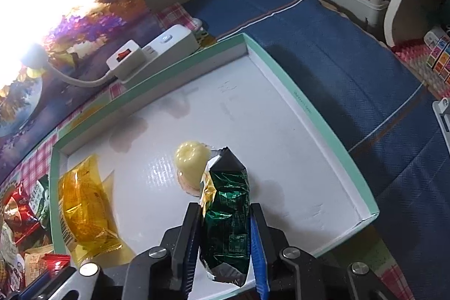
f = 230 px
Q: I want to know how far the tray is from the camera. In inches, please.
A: 9.5
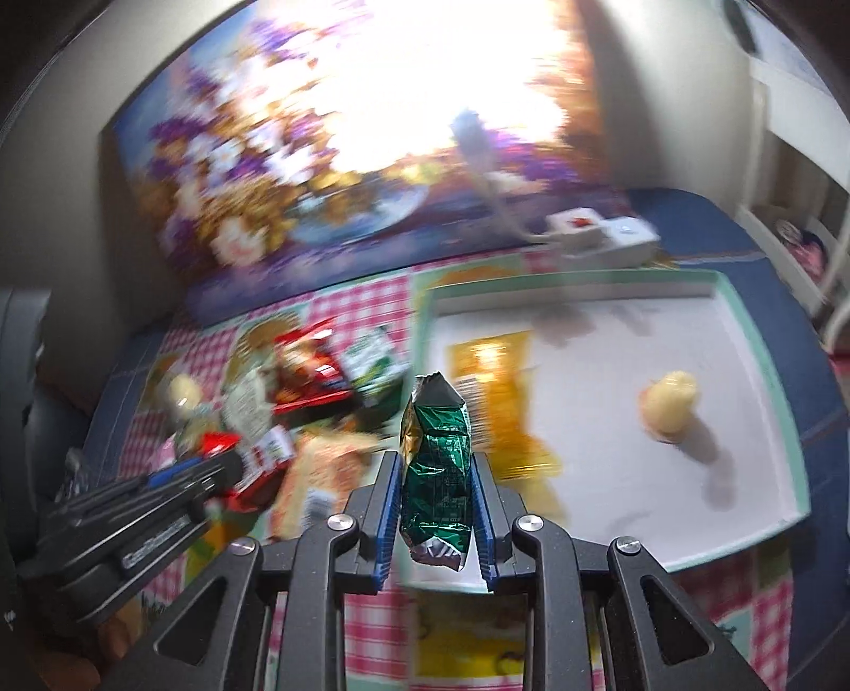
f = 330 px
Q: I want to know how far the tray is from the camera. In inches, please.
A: 6.1
